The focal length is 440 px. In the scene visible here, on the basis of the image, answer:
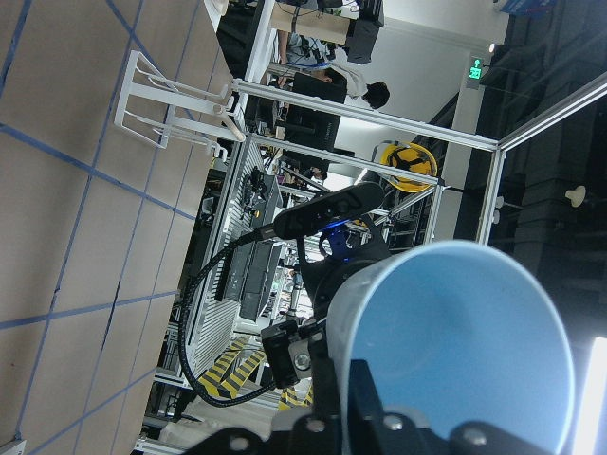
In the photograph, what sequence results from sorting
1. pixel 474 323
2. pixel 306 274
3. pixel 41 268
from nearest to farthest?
1. pixel 474 323
2. pixel 306 274
3. pixel 41 268

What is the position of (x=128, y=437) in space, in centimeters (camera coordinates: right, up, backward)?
(-50.8, -59.6, -125.6)

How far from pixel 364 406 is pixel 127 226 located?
2.849 feet

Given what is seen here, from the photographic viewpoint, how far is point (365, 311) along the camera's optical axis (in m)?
0.205

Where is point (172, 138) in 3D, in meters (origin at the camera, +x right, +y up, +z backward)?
(-0.315, 0.213, -1.034)

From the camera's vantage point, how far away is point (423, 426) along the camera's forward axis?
117 mm

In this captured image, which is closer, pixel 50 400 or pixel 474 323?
pixel 474 323

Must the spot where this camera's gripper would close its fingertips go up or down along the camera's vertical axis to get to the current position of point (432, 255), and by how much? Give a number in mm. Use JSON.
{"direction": "up", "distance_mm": 47}

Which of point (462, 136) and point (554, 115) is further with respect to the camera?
point (462, 136)

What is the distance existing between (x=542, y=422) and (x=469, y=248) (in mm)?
62

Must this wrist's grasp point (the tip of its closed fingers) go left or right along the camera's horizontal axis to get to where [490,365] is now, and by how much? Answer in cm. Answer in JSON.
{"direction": "right", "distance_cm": 6.0}

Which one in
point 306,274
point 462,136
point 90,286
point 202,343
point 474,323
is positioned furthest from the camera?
point 202,343

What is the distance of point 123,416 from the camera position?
46.18 inches

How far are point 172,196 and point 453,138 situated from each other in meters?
0.891

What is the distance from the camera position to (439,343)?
199 millimetres

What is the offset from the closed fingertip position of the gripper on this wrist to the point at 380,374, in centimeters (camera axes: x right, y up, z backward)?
(2.3, -1.1, -4.6)

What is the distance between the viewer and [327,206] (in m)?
0.327

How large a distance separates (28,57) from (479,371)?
57.5 cm

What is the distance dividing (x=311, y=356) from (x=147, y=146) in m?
0.809

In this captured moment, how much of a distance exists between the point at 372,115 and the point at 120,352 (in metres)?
1.023

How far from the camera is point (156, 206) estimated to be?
1.034 metres

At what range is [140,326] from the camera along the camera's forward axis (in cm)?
113.9

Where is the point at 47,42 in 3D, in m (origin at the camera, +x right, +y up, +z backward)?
(-0.316, 0.229, -0.536)

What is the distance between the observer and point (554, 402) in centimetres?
14.5

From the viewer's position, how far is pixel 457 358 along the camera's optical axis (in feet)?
0.617

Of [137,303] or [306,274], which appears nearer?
[306,274]

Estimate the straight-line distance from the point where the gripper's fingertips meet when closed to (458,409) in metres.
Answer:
0.054
